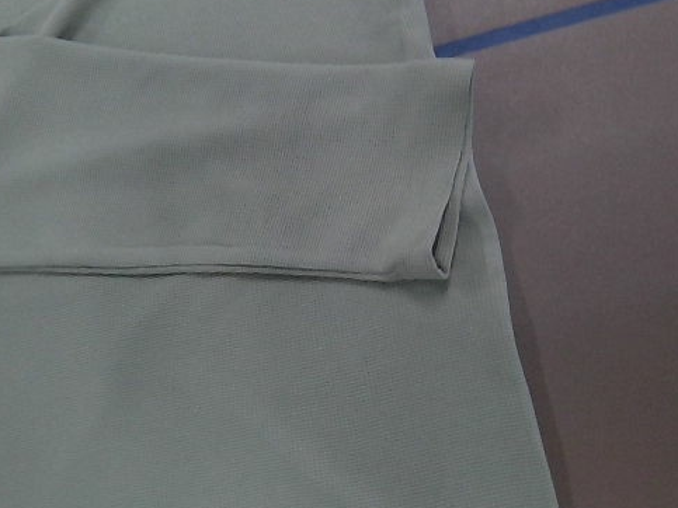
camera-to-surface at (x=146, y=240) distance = 384 mm
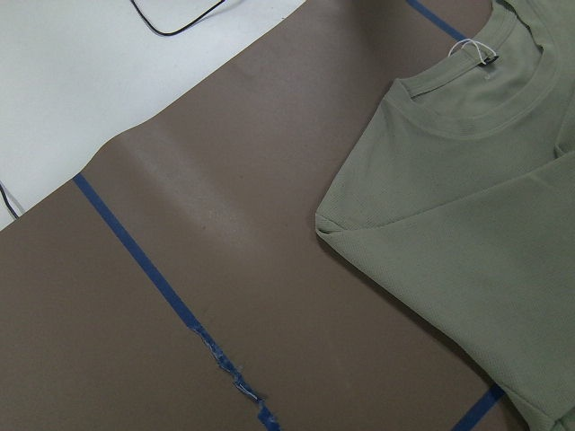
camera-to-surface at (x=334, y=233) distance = 381 mm
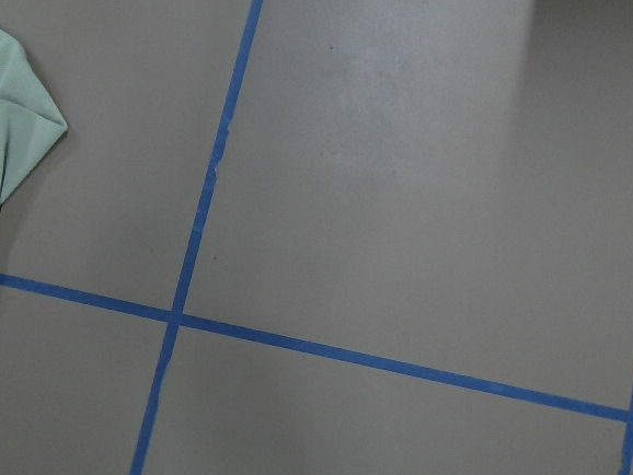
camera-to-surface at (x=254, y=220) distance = 439 mm
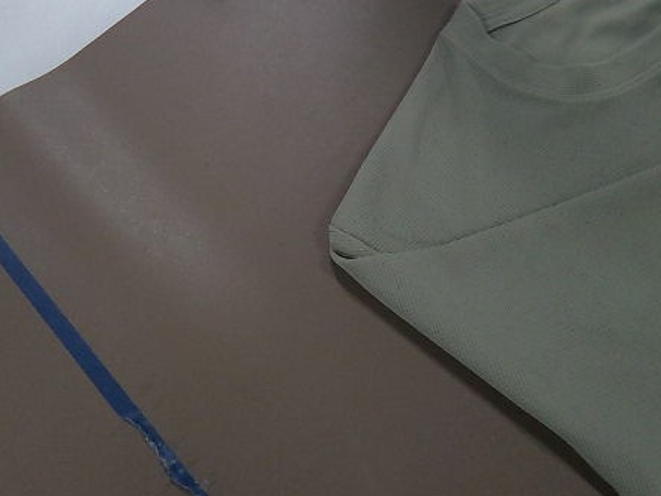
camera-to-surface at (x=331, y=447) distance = 358 mm
